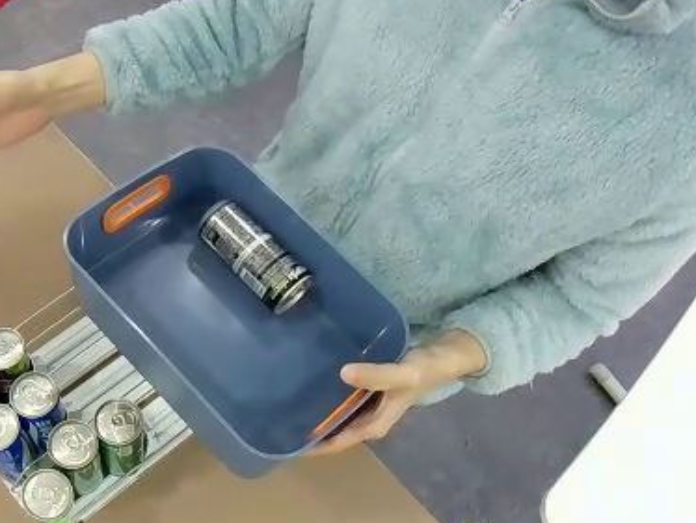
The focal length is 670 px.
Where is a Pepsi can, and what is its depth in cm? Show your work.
Pixel: (36, 399)
Endpoints: (22, 375), (51, 429)
Apparent span = √((51 − 22)² + (429 − 375)²) = 61 px
Real span ≈ 6.6 cm
Depth = focal length × real span ÷ apparent span = 670 × 6.6 ÷ 61 = 72.5 cm
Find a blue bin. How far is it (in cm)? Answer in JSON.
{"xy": [246, 371], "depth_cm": 62.1}
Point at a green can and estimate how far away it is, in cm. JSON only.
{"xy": [118, 417], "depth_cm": 67.3}
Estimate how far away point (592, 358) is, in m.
2.063
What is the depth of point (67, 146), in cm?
98.6
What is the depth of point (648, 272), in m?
0.568
